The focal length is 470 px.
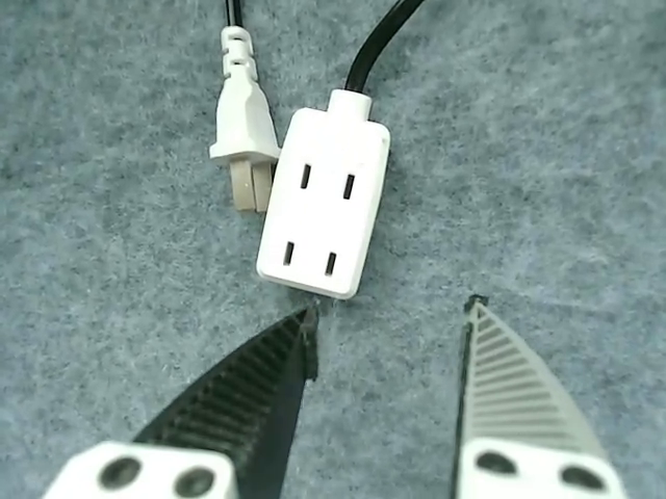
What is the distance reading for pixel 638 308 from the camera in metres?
0.138

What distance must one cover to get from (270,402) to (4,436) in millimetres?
149

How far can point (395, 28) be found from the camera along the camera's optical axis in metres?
0.127

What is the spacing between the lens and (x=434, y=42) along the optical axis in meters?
0.134

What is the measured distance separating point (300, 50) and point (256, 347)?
0.088m

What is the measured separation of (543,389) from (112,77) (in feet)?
0.492

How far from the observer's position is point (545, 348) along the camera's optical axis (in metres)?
0.144

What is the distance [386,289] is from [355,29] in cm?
7.8

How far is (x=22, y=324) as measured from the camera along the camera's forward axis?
171 mm

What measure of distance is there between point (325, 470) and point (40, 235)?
12.8 centimetres

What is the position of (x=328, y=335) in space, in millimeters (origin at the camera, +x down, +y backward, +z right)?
(28, -154, -1)

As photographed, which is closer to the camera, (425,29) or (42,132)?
(425,29)

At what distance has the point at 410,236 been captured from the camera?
0.476 feet

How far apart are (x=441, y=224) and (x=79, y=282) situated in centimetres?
12.5

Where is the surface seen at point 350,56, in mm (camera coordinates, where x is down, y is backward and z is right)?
(-57, -138, 5)

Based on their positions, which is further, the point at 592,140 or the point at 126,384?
the point at 126,384

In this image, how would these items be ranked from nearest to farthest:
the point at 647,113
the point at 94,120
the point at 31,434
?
the point at 647,113, the point at 94,120, the point at 31,434

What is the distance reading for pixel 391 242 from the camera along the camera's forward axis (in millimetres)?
146

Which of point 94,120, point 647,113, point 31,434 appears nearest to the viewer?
point 647,113

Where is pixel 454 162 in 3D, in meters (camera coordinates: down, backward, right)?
(-0.026, -0.139, 0.036)

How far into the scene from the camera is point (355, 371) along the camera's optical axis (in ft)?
0.508

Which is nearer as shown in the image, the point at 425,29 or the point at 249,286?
the point at 425,29

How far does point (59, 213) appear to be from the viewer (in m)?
0.161
